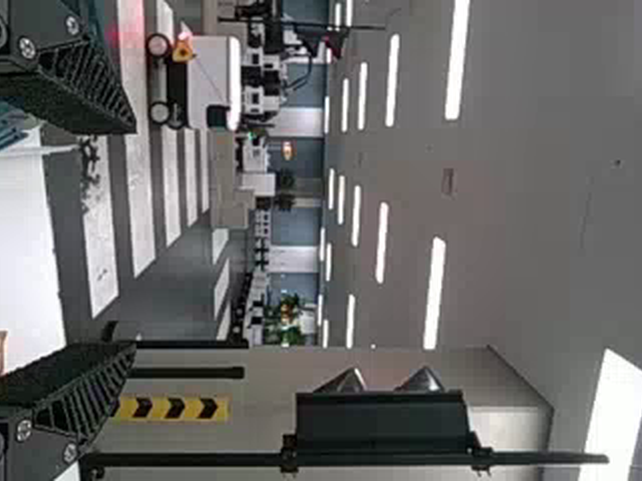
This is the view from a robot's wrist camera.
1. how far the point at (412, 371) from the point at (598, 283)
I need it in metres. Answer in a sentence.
Measured point to point, the point at (412, 371) and the point at (598, 283) are 1.25m apart.
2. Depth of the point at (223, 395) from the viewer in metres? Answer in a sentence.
The point at (223, 395) sits 2.58m from the camera.
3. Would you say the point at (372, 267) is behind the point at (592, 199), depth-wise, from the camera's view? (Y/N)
Y
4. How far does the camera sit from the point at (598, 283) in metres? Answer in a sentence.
The point at (598, 283) has a depth from the camera of 2.28m.
